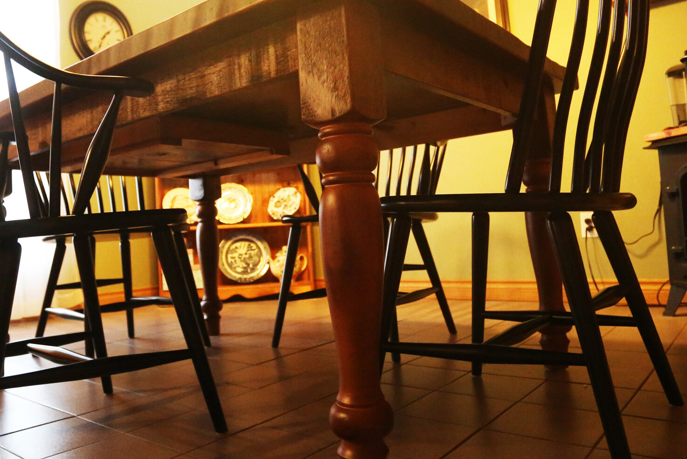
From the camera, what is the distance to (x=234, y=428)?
122cm

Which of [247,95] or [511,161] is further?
[247,95]

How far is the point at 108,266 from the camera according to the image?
11.9ft

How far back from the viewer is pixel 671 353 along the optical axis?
1.83 metres

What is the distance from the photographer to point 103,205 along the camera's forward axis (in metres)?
2.06

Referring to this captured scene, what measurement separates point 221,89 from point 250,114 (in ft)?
1.84

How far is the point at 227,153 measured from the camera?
6.22 ft

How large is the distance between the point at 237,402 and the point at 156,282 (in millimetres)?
2720

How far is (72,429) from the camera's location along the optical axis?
1.25 metres

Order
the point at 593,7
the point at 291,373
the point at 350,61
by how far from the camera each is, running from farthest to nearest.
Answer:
1. the point at 593,7
2. the point at 291,373
3. the point at 350,61

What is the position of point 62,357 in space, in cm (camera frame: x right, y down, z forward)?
(-56, 25, 110)

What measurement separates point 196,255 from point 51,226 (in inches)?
105

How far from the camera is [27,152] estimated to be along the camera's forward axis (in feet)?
3.13

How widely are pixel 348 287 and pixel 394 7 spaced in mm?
460

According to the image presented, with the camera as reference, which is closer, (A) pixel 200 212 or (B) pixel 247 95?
(B) pixel 247 95

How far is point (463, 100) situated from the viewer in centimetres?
121

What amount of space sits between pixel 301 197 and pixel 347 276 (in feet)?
9.68

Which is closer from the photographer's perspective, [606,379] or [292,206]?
[606,379]

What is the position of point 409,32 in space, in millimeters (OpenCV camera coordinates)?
(110, -342, 980)

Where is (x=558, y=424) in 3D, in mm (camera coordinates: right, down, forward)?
(412, 377, 1193)

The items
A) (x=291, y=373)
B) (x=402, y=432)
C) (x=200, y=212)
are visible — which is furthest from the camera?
(x=200, y=212)

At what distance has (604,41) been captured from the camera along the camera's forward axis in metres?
1.04

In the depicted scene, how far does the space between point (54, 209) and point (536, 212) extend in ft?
3.72
